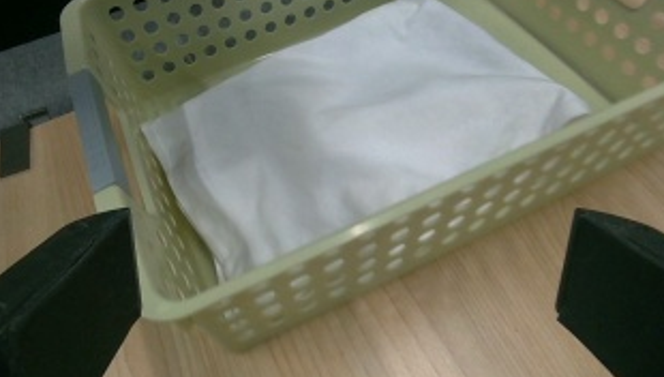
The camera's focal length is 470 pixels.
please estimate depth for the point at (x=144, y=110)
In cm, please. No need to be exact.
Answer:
30 centimetres
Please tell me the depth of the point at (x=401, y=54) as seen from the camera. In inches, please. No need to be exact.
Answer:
12 inches
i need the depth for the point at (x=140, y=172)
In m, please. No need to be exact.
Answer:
0.23 metres
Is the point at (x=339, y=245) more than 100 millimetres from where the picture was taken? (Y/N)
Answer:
Y
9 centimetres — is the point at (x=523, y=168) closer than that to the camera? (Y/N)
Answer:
N
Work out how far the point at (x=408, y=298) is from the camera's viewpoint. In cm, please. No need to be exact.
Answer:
23 centimetres
